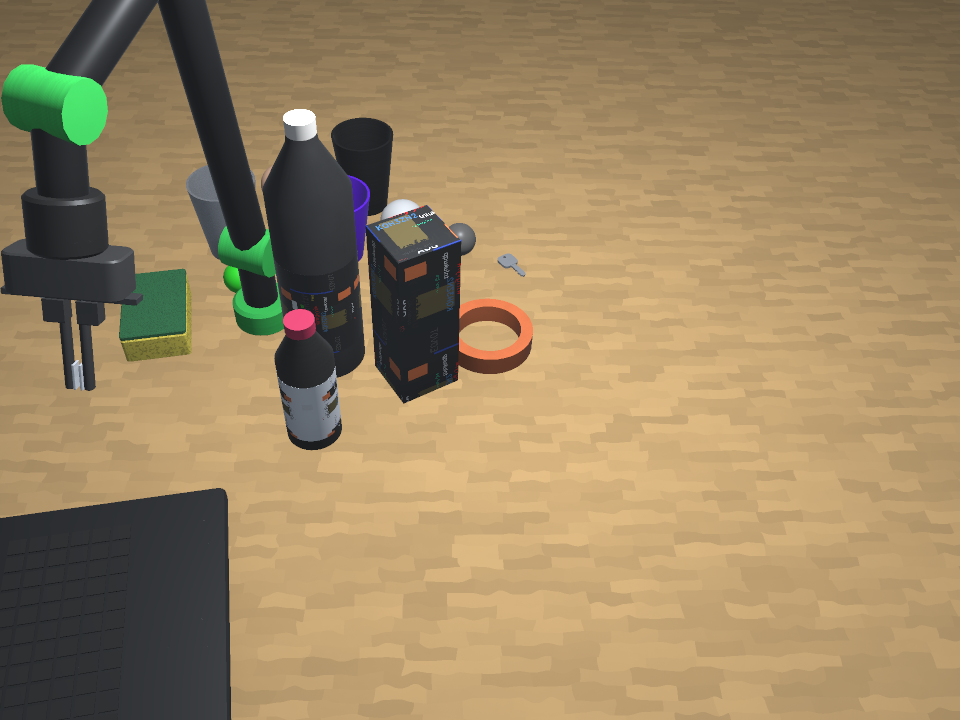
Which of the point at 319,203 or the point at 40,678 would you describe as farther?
the point at 319,203

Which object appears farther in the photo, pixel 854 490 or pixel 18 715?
pixel 854 490

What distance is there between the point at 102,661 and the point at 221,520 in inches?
6.49

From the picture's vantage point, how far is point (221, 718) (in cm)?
76.7

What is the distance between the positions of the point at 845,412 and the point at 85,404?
849 mm

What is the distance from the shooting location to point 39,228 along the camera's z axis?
0.736 meters

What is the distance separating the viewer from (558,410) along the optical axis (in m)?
1.034

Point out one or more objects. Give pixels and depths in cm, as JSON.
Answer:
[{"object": "bottle", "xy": [307, 383], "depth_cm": 91.0}]

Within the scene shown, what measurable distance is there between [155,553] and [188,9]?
0.494 m

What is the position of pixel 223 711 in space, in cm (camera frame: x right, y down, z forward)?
(-21.4, 29.3, 77.2)

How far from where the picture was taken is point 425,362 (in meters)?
1.007

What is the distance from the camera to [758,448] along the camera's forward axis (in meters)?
1.005

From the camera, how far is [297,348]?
35.16 inches

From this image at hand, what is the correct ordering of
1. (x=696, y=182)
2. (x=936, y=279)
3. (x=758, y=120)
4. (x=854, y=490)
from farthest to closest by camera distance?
(x=758, y=120) > (x=696, y=182) > (x=936, y=279) > (x=854, y=490)

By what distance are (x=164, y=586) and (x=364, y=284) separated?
0.466 metres

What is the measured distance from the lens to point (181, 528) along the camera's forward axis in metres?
0.896

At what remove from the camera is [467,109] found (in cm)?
147.7

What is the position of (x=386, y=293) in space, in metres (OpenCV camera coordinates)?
(-0.096, -0.068, 0.948)
